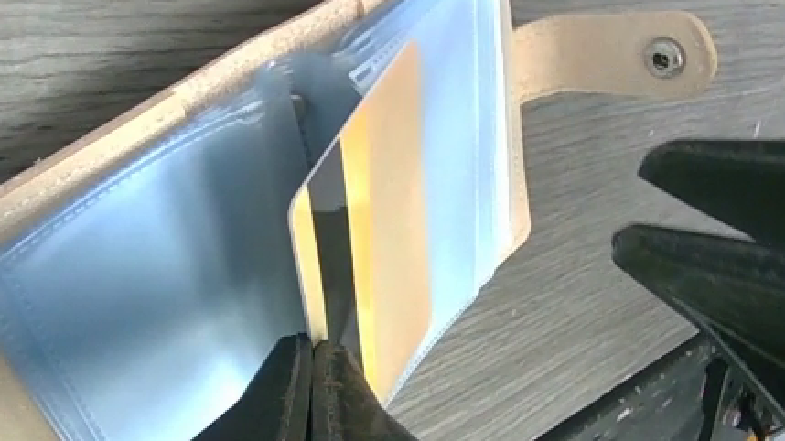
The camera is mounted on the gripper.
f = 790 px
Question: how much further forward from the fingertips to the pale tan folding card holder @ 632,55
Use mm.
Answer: Still 82 mm.

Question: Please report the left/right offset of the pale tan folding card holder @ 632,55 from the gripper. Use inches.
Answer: 3.2 in right, approximately.

